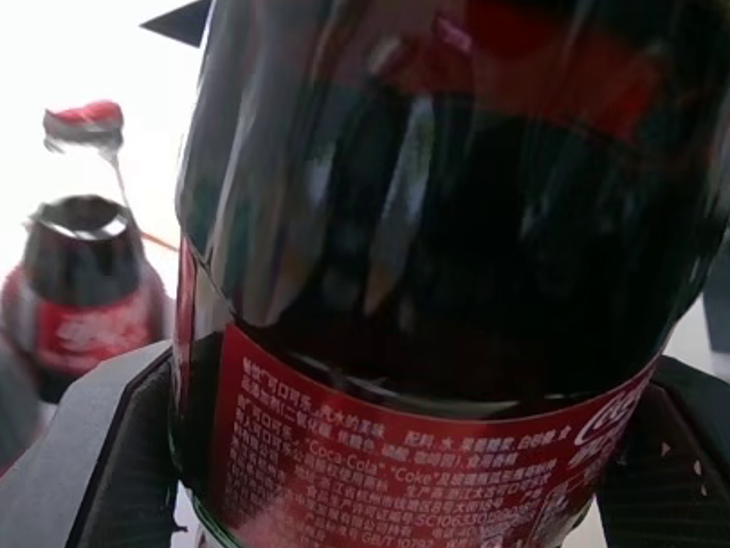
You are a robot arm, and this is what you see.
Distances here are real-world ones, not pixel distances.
(1) distance from pixel [94, 168] to pixel [226, 289]?
Solution: 7.9 inches
(2) Guess how far pixel [116, 112] is from the lens.
Solution: 9.5 inches
(3) How much depth separates pixel [462, 444] from pixel [74, 256]?
Solution: 7.5 inches
(4) Tell which is farther away: pixel [509, 536] or pixel [94, 168].
Solution: Pixel [94, 168]
(5) Please give distance of pixel [74, 256] from pixel [509, 536].
Solution: 8.7 inches
(6) Say how far pixel [54, 172] is from pixel [462, 444].
Solution: 8.7 inches
(7) Depth reading at pixel [54, 172]?
Solution: 9.5 inches
(8) How far back from the lens is pixel [226, 289]?
Solution: 2.4 inches
